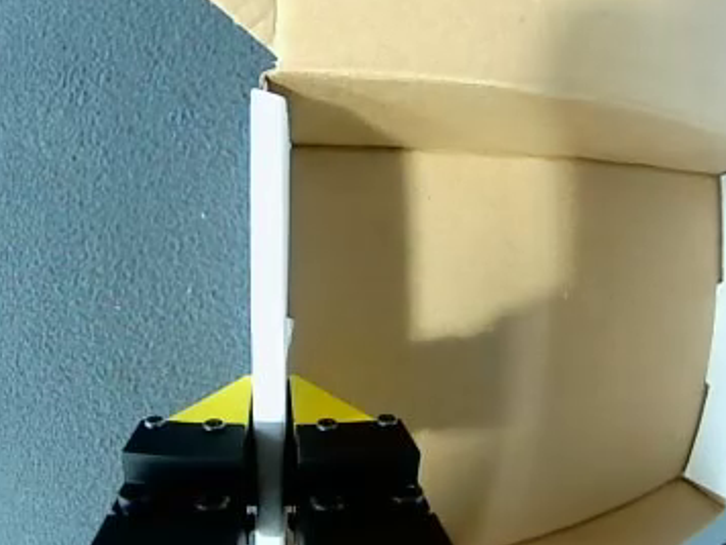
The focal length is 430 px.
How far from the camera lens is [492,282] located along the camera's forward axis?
11.8cm

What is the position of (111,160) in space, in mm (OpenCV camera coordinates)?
(-67, -30, 99)

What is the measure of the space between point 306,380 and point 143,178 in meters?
0.069

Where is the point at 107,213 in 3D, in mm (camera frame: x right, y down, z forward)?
(-68, -15, 100)

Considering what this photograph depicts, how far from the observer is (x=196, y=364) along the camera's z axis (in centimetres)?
10.7

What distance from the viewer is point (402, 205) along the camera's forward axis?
112 mm

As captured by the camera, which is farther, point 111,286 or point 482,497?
point 482,497

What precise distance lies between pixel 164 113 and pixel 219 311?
56 millimetres

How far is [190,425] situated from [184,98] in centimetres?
8.3

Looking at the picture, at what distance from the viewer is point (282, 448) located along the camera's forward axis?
0.275ft

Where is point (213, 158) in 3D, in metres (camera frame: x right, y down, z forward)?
(-0.038, -0.030, 0.104)

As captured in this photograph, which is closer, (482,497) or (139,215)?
(139,215)

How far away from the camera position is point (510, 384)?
12.2 centimetres

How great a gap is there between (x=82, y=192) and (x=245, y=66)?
0.190 feet

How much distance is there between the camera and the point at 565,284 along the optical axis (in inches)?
4.84

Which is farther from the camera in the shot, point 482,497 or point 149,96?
point 482,497

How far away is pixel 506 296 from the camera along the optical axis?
12.0cm

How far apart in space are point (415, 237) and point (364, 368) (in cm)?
3.7

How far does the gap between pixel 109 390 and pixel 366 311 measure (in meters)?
0.075

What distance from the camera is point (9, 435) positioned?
9.8cm

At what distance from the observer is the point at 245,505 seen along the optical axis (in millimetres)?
69
